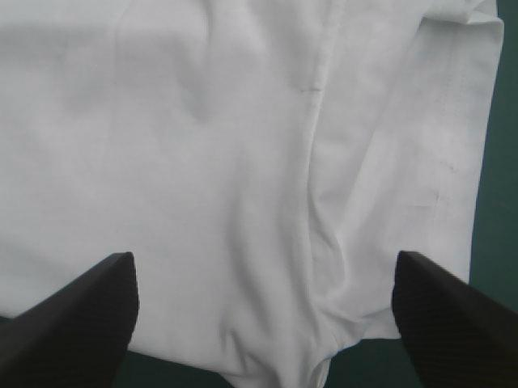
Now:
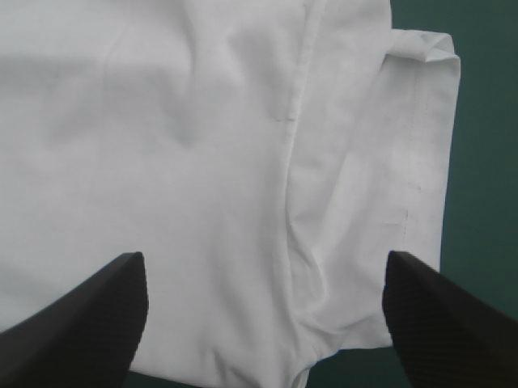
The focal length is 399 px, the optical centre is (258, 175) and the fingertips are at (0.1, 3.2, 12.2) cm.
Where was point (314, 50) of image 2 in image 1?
[344, 11]
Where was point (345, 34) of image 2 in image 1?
out of view
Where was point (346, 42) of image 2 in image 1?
[380, 2]
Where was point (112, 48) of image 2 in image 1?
[124, 12]
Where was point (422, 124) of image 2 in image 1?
[457, 98]
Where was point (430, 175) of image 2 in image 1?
[464, 154]
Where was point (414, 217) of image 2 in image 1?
[445, 199]
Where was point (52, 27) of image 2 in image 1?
out of view
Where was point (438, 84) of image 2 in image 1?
[477, 52]
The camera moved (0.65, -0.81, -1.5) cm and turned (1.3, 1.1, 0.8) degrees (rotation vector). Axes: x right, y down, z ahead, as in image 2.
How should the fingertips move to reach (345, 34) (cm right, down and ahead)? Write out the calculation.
Match in image 1: out of view, so can't triangulate
Estimated depth ~ 21.8 cm
Right of the camera = (x - centre x) * depth / focal length = (345 - 258) * 21.8 / 399 = 4.8 cm
Down from the camera = (y - centre y) * depth / focal length = (34 - 175) * 21.8 / 399 = -7.7 cm
From the fingertips = (right, down, depth) - fingertips = (4.8, -7.7, 21.8) - (0.1, 3.2, 12.2) = (4.7, -10.9, 9.6) cm
Would closing now pinch that exact spot? no
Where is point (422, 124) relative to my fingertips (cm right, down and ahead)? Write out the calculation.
Match in image 1: (457, 98)
Lens distortion: small
Without the rotation = (457, 98) rotated by (-1.3, -1.1, -0.8) degrees = (446, 105)
Parallax in x = 446 - 422 = 24 px
Pixels from centre = 446 - 258 = 188 px
Depth = (focal length * move right - pixels from centre * move ahead) / parallax = (399 * 0.65 - 188 * (-1.5)) / 24 = (259.35 - (-282)) / 24 = 541.35 / 24 = 22.6 cm
Right of the camera = (x - centre x) * depth / focal length = (422 - 258) * 22.6 / 399 = 9.3 cm
Down from the camera = (y - centre y) * depth / focal length = (124 - 175) * 22.6 / 399 = -2.9 cm
From the fingertips = (right, down, depth) - fingertips = (9.3, -2.9, 22.6) - (0.1, 3.2, 12.2) = (9.2, -6.1, 10.4) cm
Would closing now pinch that exact spot? no
